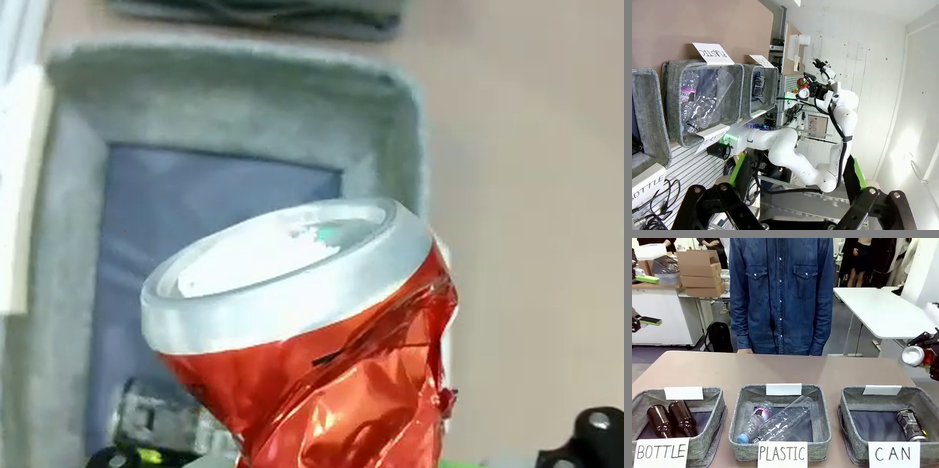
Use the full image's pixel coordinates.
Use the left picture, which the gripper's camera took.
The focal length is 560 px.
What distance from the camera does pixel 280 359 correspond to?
101 mm

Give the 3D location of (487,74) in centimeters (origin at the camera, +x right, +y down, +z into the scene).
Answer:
(13.7, -12.7, 41.5)

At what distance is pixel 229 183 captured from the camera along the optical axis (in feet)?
1.258

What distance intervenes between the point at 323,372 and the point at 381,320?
1.5 centimetres

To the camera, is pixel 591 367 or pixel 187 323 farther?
pixel 591 367

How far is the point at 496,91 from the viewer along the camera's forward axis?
41.3cm

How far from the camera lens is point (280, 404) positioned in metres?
0.100

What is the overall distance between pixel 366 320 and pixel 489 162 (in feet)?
1.084

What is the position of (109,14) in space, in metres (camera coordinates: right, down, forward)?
(-0.165, -0.182, 0.417)

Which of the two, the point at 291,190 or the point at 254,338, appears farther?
the point at 291,190

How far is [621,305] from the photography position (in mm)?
386

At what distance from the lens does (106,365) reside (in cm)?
35.8

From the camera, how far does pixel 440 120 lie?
1.335 ft

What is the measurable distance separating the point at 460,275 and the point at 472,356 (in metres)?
0.059

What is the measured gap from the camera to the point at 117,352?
360 mm

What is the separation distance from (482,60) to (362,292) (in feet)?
1.211
